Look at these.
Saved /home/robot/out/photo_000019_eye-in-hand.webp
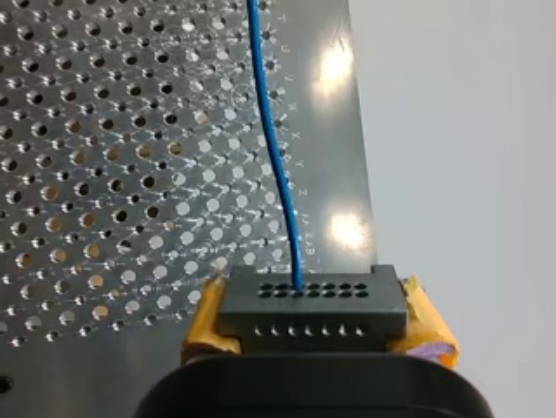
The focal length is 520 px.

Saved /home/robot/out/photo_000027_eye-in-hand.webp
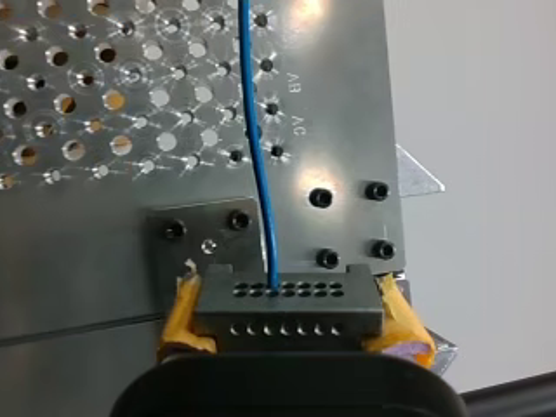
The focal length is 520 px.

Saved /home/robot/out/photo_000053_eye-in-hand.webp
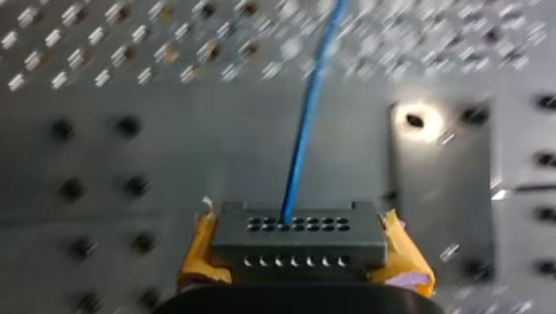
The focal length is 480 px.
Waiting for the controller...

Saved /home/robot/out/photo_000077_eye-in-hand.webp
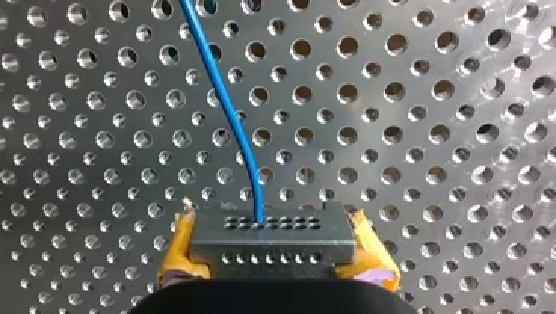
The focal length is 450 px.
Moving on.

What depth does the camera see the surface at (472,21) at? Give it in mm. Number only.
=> 190
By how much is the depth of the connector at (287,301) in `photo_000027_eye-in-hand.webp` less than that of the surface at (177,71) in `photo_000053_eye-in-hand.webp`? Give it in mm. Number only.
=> 122
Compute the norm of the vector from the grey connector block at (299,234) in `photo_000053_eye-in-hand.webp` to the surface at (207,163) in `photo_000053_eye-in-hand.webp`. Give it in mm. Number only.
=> 131
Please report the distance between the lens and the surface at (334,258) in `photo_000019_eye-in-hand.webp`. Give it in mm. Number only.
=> 369
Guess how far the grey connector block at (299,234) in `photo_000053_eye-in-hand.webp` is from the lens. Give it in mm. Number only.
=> 118
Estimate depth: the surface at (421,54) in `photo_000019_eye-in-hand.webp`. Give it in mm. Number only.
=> 412
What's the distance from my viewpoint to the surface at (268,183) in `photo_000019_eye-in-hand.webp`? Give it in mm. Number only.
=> 361
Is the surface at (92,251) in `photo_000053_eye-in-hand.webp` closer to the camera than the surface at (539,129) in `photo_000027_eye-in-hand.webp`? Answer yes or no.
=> yes
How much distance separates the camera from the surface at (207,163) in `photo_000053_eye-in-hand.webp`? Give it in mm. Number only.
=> 242
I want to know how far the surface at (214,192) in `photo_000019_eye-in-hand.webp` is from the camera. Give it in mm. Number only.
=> 355
